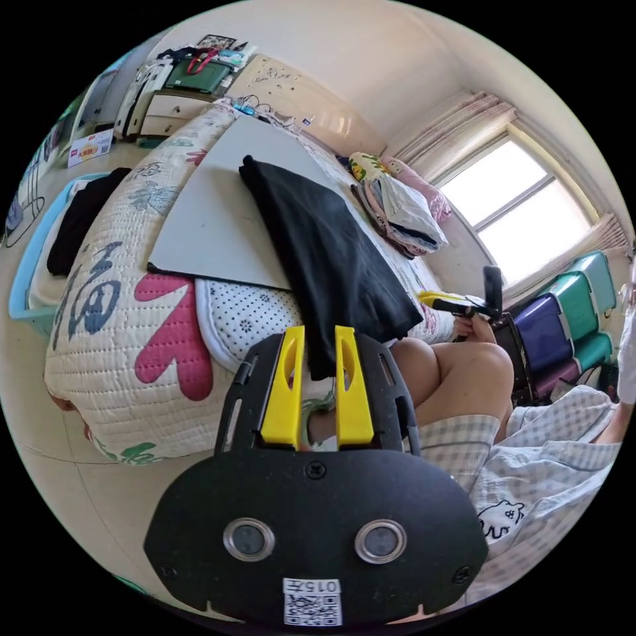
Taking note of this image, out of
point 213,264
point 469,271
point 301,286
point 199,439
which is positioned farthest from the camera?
point 469,271

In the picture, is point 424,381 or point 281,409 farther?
point 424,381

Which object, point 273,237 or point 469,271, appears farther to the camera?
point 469,271

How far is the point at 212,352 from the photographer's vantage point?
11.2cm

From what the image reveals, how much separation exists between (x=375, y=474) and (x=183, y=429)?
12.0cm

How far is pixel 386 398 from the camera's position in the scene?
0.073 meters

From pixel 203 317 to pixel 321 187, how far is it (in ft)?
1.090

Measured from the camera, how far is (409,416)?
0.066 meters

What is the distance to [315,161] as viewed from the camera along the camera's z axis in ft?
2.174

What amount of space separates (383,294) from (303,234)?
14.6 cm

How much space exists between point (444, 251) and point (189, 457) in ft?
6.125

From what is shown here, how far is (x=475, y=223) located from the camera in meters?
1.241

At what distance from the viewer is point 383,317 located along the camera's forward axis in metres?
0.245

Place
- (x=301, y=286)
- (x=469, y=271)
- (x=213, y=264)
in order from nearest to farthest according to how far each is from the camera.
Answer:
1. (x=213, y=264)
2. (x=301, y=286)
3. (x=469, y=271)

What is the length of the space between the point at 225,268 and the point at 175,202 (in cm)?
10.9

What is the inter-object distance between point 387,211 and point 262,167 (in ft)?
1.859

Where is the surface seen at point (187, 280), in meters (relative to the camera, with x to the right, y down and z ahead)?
(-0.105, -0.034, 0.121)

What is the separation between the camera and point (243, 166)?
0.693 ft

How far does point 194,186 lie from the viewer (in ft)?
0.516

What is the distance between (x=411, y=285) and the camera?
57.2 cm

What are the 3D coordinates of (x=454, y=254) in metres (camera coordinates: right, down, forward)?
(1.148, -0.597, 1.290)

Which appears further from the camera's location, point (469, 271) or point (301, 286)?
point (469, 271)

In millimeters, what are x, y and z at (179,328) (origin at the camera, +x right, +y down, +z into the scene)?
(-95, 3, 104)
